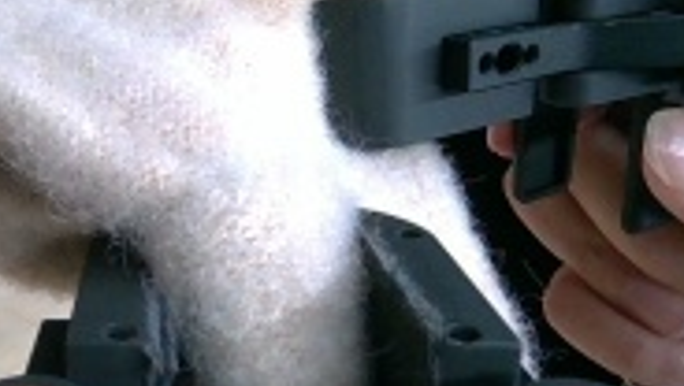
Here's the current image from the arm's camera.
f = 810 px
Which has more distance from the camera: pixel (340, 335) or pixel (529, 198)? Answer: pixel (529, 198)
Which has more distance from the camera: the cream glove at pixel (105, 131) or pixel (299, 35)? Answer: pixel (299, 35)
Which has more distance from the camera: pixel (358, 276) or pixel (485, 105)? Answer: pixel (485, 105)
Determine the distance from pixel (299, 35) to the cream glove at pixel (105, 131). Use centimeters. Answer: 4.7 centimetres
If you measured straight from pixel (340, 335) to pixel (358, 276) with a ruler, what would you get? Use centimeters. Answer: 0.8 centimetres
camera to pixel (61, 261) distance pls
Use centimeters. Answer: 9.7 centimetres
I need to know: is pixel (79, 46) over 12 centimetres from the camera? Yes or no? Answer: no
How far would I have to move to get from pixel (529, 198) to pixel (61, 261) in a straight line? Use centimeters. Answer: 12.9 centimetres
